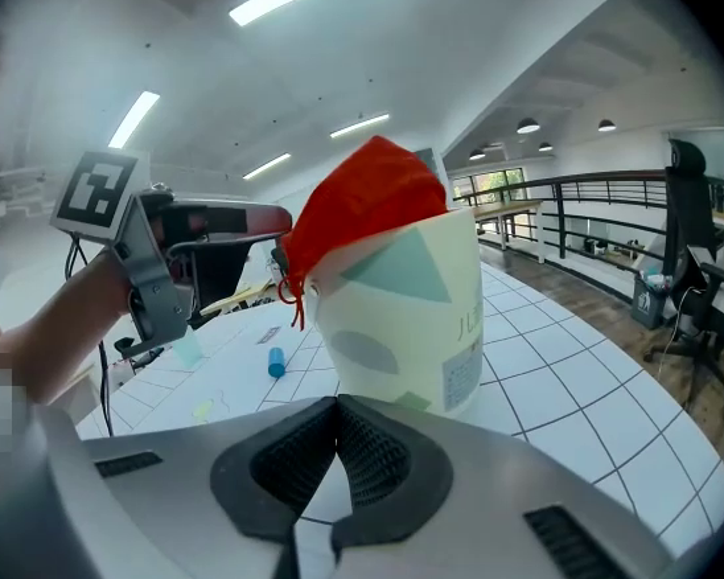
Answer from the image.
camera-nearest of point (424, 230) and point (456, 331): point (424, 230)
depth reading for point (426, 349): 5.4 inches
the container at (408, 312) depth from viewpoint: 5.0 inches
Euclidean distance point (456, 331) to the container at (408, 312): 1.7 inches
